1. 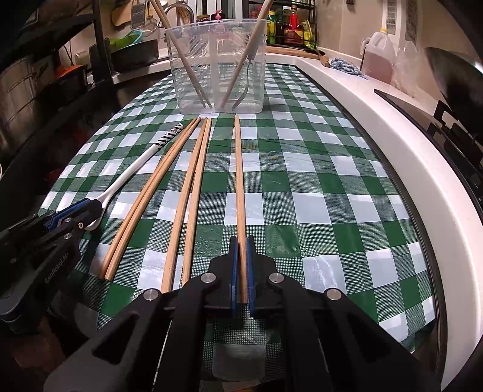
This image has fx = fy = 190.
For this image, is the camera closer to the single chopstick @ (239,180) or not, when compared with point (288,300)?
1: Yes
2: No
2
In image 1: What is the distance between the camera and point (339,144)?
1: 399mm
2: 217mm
2
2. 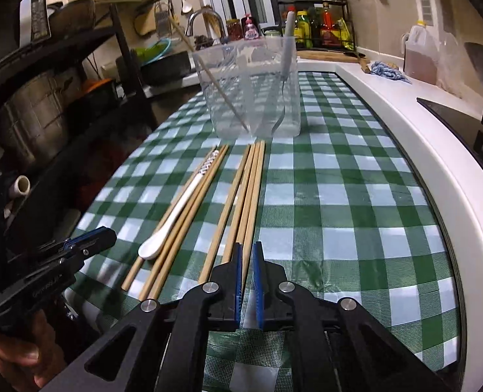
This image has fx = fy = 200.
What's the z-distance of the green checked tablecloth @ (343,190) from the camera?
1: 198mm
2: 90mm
1
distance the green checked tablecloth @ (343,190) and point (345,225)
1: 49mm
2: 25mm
1
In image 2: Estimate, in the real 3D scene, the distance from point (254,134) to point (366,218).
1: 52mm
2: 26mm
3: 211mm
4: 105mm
3
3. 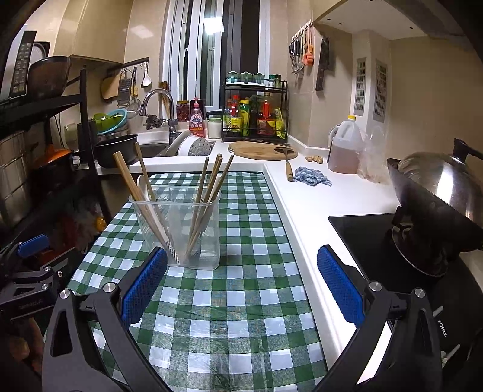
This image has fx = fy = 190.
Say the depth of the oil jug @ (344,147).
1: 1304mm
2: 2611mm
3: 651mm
3
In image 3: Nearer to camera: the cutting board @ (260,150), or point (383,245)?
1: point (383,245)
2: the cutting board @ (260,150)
1
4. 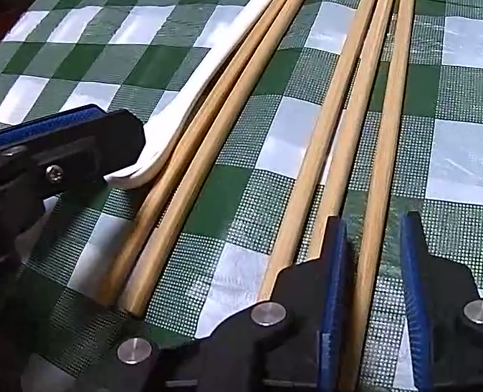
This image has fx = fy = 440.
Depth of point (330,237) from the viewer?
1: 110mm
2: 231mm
1
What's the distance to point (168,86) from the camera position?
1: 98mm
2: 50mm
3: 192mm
3
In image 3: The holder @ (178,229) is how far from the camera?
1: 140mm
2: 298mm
2
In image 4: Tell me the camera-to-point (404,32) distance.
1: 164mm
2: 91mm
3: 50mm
1
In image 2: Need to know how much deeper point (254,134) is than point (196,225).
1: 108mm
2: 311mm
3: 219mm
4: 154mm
1
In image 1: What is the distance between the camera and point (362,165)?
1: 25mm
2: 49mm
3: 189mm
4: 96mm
3
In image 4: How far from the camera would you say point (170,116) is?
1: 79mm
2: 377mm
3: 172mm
3
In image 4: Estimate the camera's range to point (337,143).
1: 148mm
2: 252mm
1
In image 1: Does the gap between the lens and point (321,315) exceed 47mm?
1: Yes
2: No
1
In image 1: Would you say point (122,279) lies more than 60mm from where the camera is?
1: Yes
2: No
1
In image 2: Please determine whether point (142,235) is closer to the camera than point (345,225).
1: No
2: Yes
1
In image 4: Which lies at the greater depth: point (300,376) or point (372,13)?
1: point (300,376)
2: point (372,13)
2
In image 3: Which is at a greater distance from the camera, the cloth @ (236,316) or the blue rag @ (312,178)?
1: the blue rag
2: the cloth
1
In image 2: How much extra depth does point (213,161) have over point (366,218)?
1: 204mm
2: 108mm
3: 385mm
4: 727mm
2
